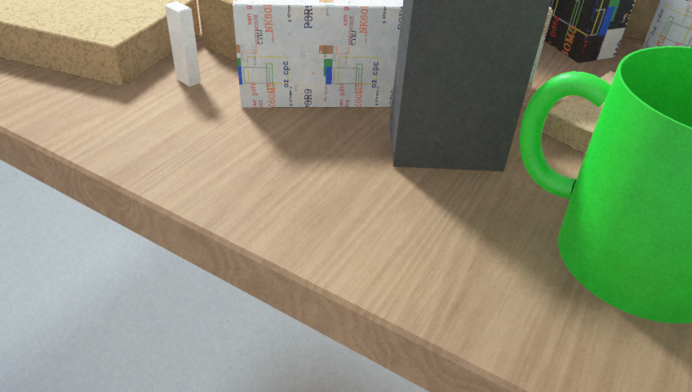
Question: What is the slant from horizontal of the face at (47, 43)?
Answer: 90°.

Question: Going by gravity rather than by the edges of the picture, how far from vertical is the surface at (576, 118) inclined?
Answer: 89°.

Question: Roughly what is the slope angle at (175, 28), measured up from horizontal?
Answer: 90°.

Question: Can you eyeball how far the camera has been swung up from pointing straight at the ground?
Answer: 51°.

